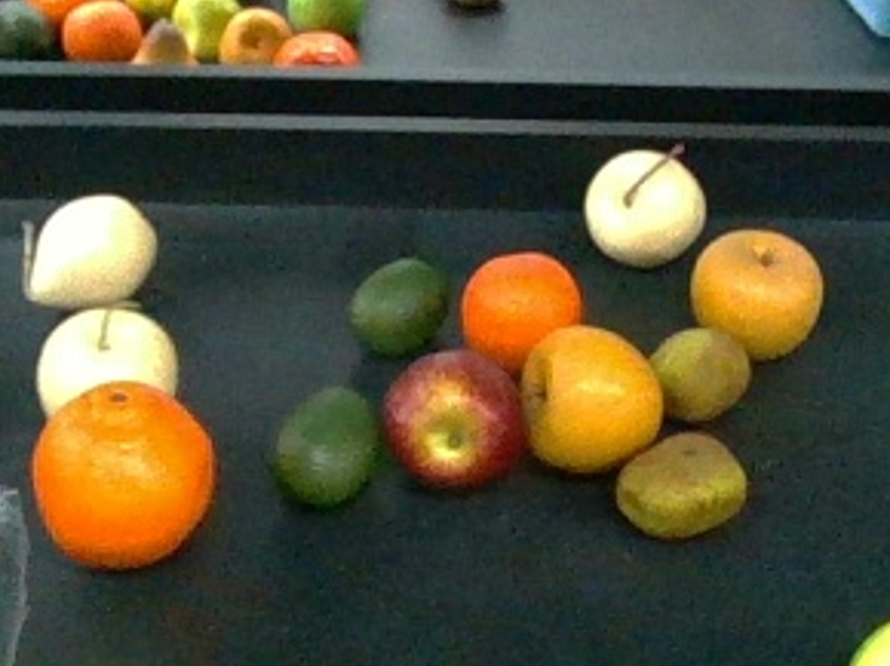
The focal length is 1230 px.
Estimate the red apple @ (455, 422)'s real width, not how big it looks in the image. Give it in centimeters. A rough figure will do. 8
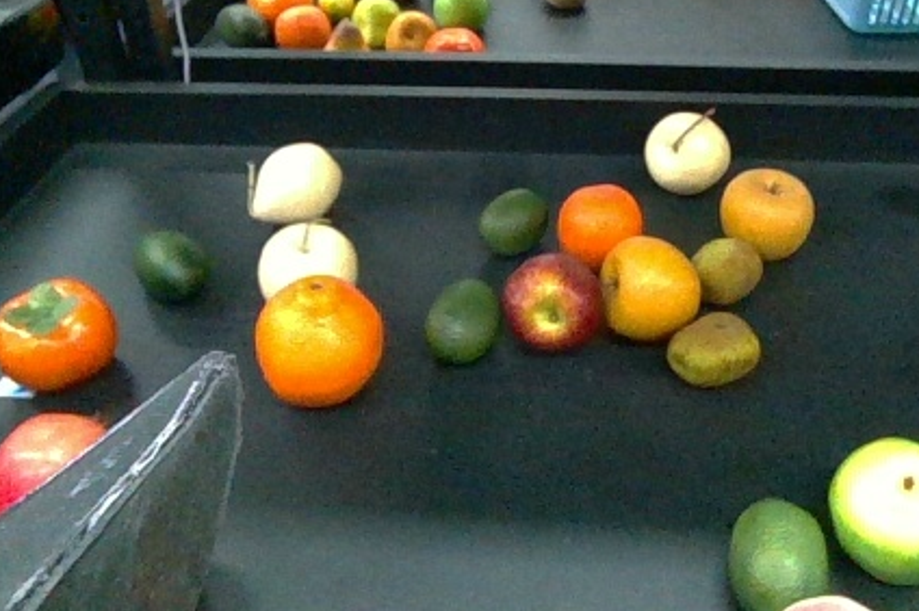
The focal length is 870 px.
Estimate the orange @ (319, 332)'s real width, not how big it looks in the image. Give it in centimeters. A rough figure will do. 9
